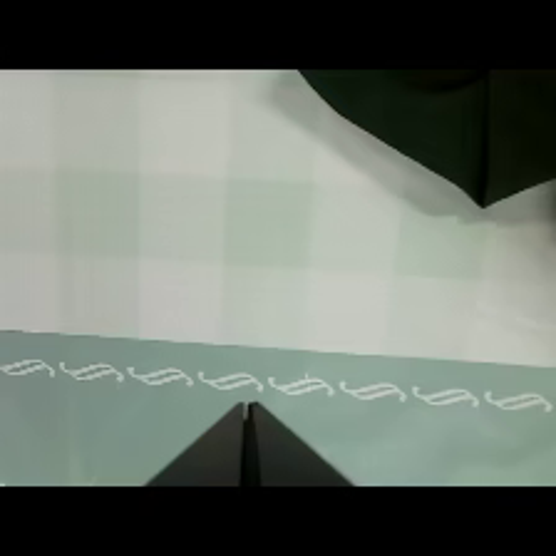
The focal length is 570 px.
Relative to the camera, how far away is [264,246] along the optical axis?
0.281m

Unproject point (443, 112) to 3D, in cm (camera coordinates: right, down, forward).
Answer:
(8.9, -8.6, 25.1)

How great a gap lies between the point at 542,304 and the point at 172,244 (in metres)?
0.184

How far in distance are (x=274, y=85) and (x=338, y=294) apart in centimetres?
10.4

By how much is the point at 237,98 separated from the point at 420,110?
8.2cm

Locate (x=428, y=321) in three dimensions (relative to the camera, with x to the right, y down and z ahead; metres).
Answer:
(0.094, 0.006, 0.286)

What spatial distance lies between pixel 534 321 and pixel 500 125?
0.098 metres

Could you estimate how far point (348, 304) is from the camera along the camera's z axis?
0.286 meters

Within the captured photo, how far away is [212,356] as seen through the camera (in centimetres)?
29.9

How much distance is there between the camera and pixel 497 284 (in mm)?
279

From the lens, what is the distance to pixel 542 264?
274 mm

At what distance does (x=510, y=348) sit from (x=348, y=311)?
3.28 inches

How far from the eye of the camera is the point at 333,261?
281mm

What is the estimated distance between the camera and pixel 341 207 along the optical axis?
0.897 ft

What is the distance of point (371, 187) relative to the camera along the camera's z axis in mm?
270

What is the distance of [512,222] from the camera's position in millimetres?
270

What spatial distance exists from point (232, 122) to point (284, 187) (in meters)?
0.039

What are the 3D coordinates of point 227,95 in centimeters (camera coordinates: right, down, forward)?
(-0.7, -9.8, 26.2)
